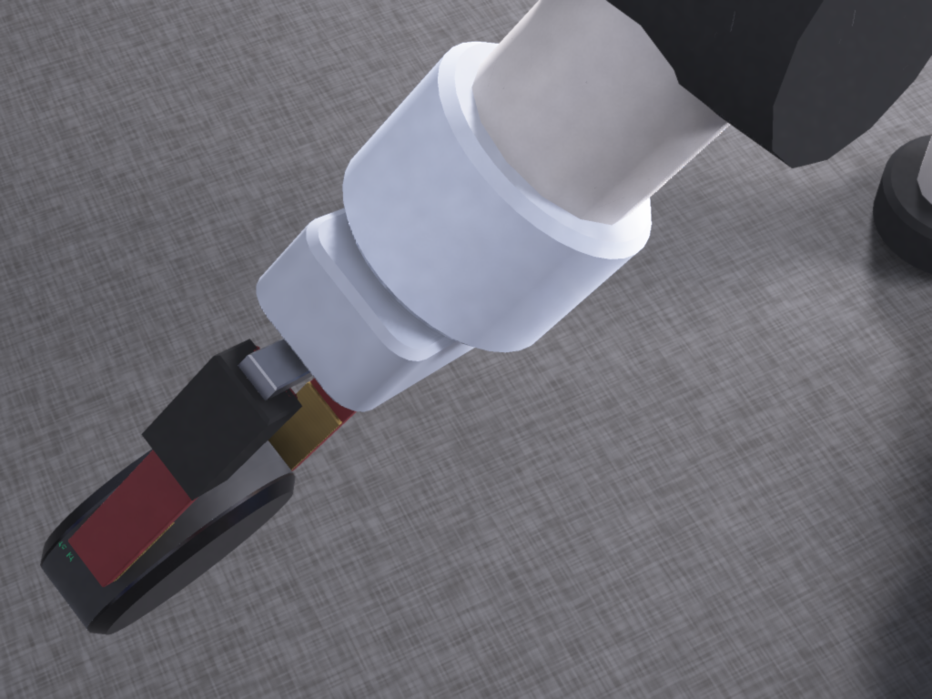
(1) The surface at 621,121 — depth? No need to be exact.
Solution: around 13 inches
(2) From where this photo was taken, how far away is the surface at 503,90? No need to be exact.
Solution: around 14 inches
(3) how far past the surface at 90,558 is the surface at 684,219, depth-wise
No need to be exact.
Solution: around 17 inches
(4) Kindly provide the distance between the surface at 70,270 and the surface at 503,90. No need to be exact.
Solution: around 22 inches
